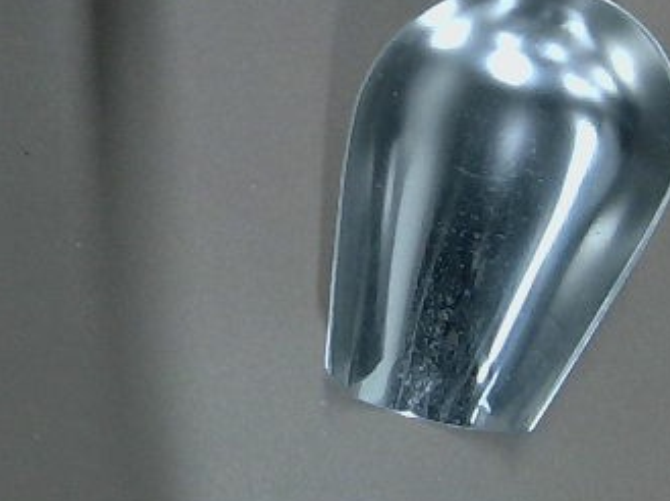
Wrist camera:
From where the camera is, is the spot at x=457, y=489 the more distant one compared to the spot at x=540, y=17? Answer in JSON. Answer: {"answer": true}
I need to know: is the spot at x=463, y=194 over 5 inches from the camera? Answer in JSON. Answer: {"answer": true}
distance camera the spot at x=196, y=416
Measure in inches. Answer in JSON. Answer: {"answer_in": 12.8}
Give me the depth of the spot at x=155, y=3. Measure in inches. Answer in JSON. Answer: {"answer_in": 12.1}
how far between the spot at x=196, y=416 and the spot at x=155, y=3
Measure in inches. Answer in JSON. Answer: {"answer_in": 5.6}
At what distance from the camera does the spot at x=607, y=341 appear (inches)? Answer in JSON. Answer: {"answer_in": 13.1}
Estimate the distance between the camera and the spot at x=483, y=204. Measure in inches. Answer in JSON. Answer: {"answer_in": 11.5}
